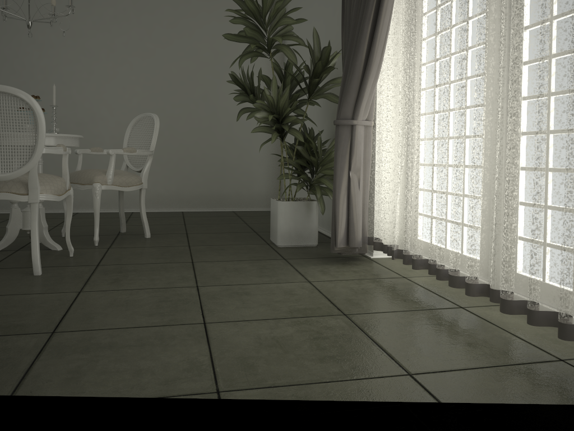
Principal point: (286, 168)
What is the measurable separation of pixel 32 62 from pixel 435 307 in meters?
5.28

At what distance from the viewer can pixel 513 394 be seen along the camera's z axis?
4.86ft

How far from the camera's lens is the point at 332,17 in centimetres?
443

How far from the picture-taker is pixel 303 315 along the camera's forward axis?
2188mm

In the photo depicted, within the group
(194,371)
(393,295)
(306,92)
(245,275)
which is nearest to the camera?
(194,371)

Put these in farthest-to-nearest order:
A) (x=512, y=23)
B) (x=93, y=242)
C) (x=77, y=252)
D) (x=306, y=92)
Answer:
(x=306, y=92), (x=93, y=242), (x=77, y=252), (x=512, y=23)

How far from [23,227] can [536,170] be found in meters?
3.33

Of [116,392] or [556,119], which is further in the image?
[556,119]

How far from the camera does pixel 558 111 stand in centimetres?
177

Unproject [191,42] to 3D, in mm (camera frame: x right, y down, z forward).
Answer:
(-1169, -1552, 6089)

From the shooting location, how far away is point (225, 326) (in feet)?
6.66

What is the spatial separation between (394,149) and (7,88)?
221cm

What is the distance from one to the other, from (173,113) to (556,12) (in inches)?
193

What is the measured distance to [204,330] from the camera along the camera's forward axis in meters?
1.98

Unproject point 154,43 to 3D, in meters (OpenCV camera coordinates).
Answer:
(-1.60, -1.51, 5.99)

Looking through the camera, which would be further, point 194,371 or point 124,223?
point 124,223

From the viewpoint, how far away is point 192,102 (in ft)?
20.0

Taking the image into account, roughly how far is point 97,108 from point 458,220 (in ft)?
15.7

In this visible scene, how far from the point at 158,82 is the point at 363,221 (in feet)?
12.1

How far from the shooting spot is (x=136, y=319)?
2093 mm

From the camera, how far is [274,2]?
3706mm

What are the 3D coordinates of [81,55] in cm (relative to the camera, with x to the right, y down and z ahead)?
(-241, -132, 580)
